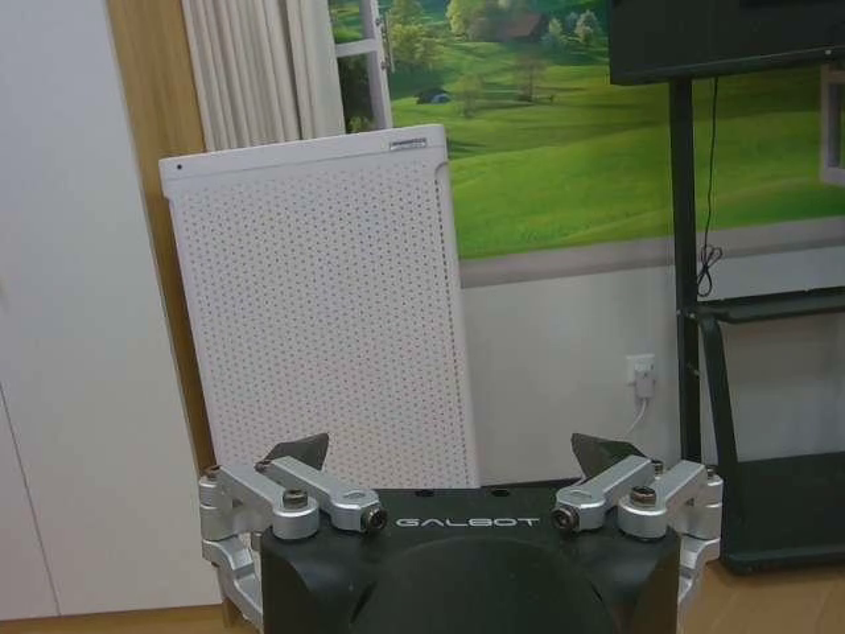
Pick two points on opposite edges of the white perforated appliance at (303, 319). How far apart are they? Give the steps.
Actual span ~ 54.1 cm
Opposite edges: (192, 331), (459, 304)
Span in pixels = sqrt((459 - 192)**2 + (331 - 304)**2) = 268 px
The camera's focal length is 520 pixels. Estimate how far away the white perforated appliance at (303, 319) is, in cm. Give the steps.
Depth = focal length * actual span / span in pixels = 520 * 54.1 / 268 = 105.0 cm
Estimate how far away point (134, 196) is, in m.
1.033
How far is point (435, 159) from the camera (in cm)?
97.1
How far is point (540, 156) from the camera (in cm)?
145.8
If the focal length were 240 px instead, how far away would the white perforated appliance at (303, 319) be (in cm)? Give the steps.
Depth = focal length * actual span / span in pixels = 240 * 54.1 / 268 = 48.4 cm
